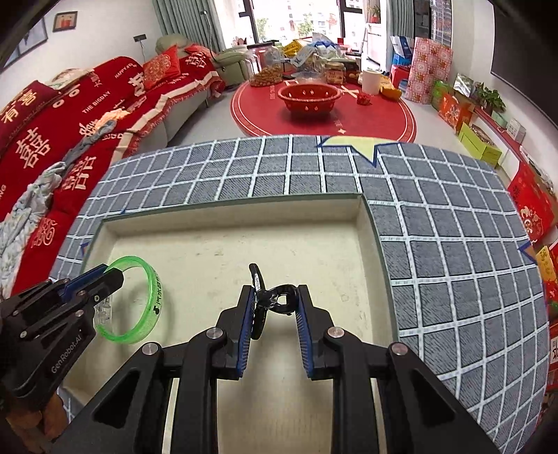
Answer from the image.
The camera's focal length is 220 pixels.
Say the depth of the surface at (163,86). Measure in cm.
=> Close to 114.2 centimetres.
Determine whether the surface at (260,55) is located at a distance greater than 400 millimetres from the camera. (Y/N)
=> Y.
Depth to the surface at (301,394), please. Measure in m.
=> 0.119 metres.
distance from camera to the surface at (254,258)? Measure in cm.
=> Looks like 18.1 centimetres.
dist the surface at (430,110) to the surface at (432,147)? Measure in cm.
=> Best guess: 209.5 centimetres.
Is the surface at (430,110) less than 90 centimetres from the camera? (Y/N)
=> N.
